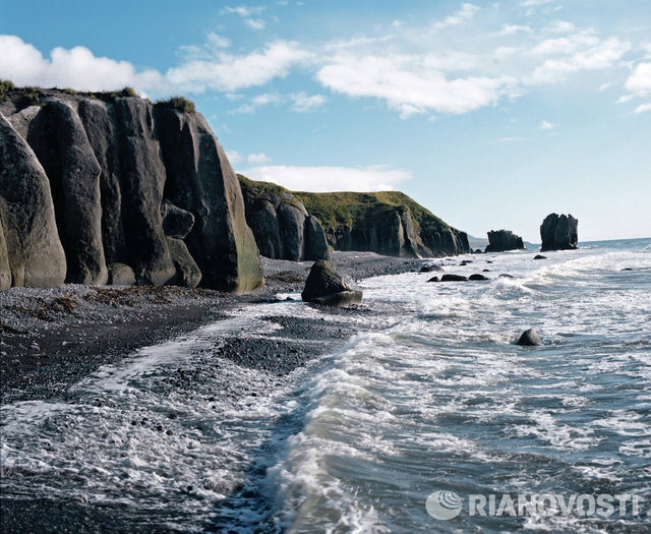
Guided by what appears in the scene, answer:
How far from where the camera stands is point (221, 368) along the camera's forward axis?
31.9 ft

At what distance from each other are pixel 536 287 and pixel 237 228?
698 inches

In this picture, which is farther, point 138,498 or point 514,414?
point 514,414

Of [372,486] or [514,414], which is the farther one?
[514,414]

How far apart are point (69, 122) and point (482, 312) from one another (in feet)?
57.0

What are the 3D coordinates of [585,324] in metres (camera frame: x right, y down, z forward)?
(8.51, 1.90, 16.03)

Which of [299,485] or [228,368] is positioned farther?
[228,368]

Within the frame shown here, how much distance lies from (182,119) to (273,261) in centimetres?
2047

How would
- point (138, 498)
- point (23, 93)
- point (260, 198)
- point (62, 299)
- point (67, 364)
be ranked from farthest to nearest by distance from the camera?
point (260, 198), point (23, 93), point (62, 299), point (67, 364), point (138, 498)

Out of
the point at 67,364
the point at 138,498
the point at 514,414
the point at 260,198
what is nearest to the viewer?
the point at 138,498

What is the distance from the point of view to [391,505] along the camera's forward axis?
505 cm

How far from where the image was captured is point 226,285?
22.4m

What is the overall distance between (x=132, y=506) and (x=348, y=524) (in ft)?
7.00

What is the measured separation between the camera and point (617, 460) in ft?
20.2

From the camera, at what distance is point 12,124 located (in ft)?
55.5

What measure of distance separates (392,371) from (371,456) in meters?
4.33

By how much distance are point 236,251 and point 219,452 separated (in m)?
16.9

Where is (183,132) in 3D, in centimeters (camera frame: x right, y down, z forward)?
(-650, -615, 2244)

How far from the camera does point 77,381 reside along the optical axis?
8.37 meters

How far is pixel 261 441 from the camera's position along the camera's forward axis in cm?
655

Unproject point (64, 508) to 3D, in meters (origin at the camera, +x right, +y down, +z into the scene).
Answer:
(-2.48, 2.29, 4.66)

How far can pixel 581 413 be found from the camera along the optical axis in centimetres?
786

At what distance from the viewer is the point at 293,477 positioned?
17.9ft
